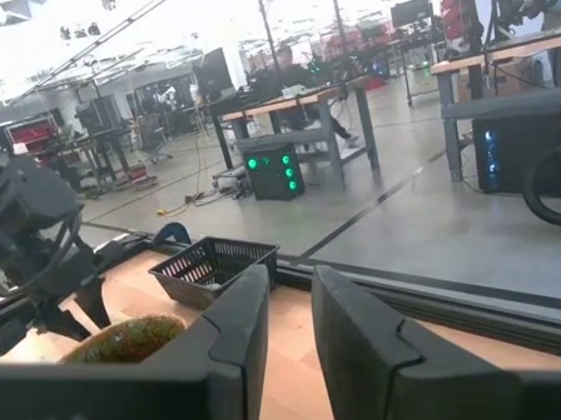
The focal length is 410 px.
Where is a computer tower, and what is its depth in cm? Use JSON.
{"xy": [271, 161], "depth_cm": 383.1}
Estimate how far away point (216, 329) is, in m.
0.07
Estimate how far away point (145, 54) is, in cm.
479.5
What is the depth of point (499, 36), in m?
3.07
